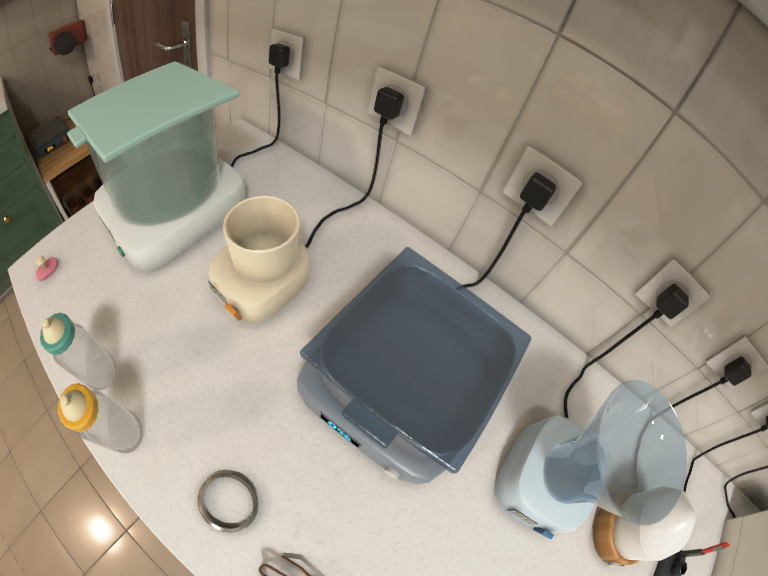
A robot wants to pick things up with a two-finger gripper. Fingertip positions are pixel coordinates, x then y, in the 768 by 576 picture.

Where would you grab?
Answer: [[223, 465], [235, 541]]

